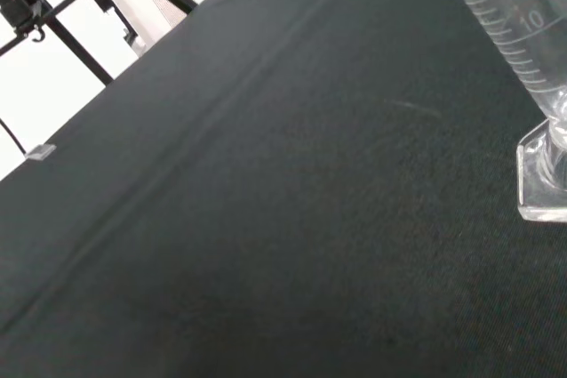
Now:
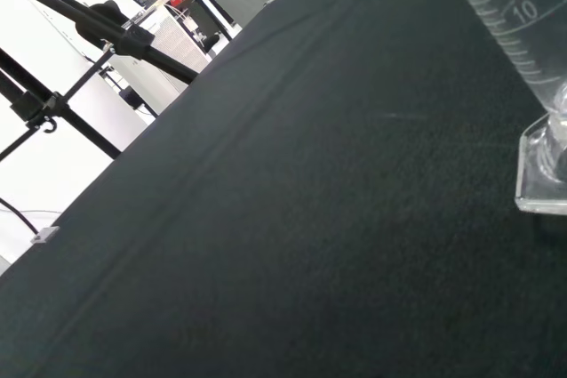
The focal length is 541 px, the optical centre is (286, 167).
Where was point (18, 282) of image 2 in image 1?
[16, 196]
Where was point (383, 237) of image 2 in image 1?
[397, 221]
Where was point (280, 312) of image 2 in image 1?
[301, 272]
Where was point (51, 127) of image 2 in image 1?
[39, 37]
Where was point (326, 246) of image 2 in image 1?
[343, 220]
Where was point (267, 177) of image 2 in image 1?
[282, 141]
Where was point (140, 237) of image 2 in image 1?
[151, 176]
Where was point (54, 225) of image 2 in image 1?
[49, 143]
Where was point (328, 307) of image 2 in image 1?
[346, 275]
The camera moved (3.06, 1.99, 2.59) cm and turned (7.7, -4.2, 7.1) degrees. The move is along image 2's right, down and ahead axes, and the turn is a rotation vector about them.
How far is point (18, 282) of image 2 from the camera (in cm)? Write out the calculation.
Match in image 1: (16, 196)
Lens distortion: small
With the camera's turn undone = (16, 196) rotated by (-7.7, 4.2, -7.1) degrees = (69, 298)
Parallax in x = 69 - 18 = 51 px
Pixels from centre = 69 - 286 = -217 px
Depth = (focal length * move right - pixels from centre * move ahead) / parallax = (541 * 3.06 - (-217) * 2.59) / 51 = (1655.46 - (-562.03)) / 51 = 2217.49 / 51 = 43.5 cm
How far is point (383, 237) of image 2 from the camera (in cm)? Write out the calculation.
Match in image 1: (397, 221)
Lens distortion: small
With the camera's turn undone = (397, 221) rotated by (-7.7, 4.2, -7.1) degrees = (453, 280)
Parallax in x = 453 - 383 = 70 px
Pixels from centre = 453 - 286 = 167 px
Depth = (focal length * move right - pixels from centre * move ahead) / parallax = (541 * 3.06 - 167 * 2.59) / 70 = (1655.46 - 432.53) / 70 = 1222.93 / 70 = 17.5 cm
